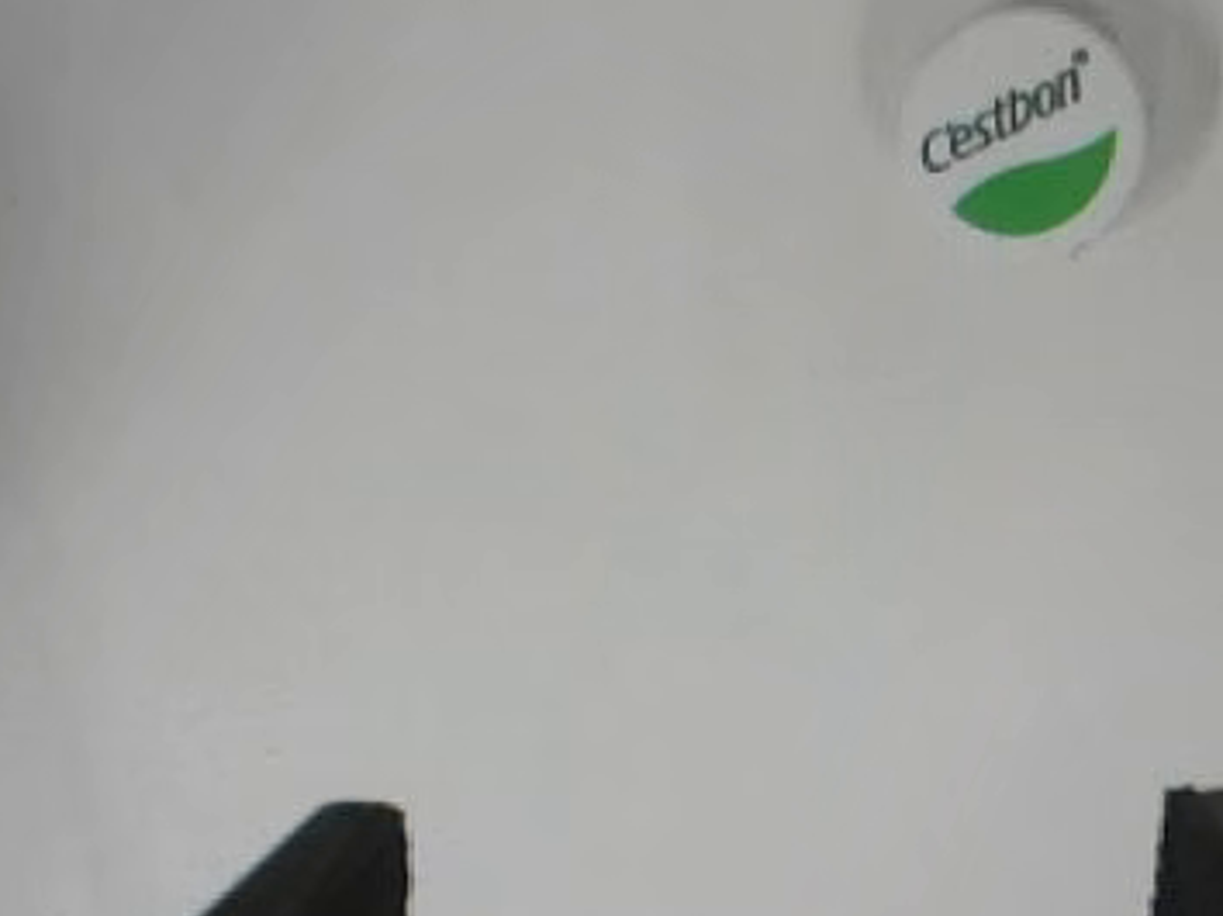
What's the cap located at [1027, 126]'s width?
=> 30 millimeters.
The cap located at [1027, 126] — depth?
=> 206 millimeters.
